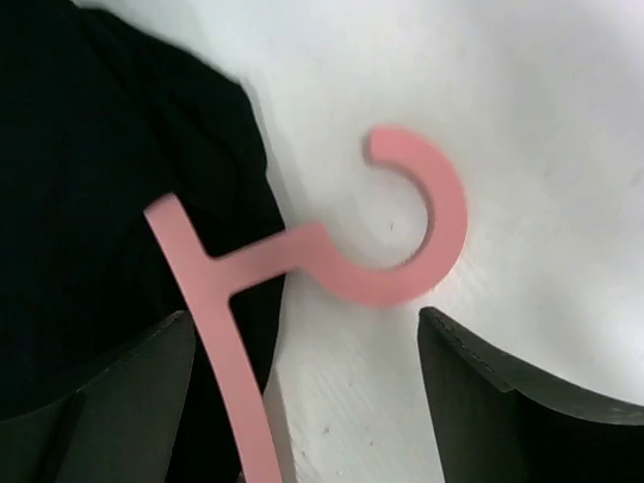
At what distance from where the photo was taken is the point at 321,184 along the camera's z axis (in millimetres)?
225

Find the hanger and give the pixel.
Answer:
(437, 255)

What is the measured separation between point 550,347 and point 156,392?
173mm

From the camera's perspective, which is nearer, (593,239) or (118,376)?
(118,376)

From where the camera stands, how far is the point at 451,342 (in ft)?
0.36

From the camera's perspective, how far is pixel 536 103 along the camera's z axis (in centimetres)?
21.8

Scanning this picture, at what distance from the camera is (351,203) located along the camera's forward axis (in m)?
0.22

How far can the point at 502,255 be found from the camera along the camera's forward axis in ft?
0.70

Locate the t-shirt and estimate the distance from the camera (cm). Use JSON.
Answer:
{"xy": [57, 148], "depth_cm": 20.3}

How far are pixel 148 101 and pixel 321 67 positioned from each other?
8.2 centimetres

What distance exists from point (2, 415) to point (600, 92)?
0.812ft

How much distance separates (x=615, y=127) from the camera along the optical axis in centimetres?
21.4

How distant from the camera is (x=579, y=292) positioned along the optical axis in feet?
0.69

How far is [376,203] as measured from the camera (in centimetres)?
22.2

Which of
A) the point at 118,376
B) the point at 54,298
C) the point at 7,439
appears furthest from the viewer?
the point at 54,298

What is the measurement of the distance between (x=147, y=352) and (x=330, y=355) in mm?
122

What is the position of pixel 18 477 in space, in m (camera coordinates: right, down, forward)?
(-0.042, 0.032, 0.063)

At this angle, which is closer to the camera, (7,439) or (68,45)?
(7,439)

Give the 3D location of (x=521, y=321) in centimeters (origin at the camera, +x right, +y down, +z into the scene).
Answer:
(9.0, 3.6, 21.1)
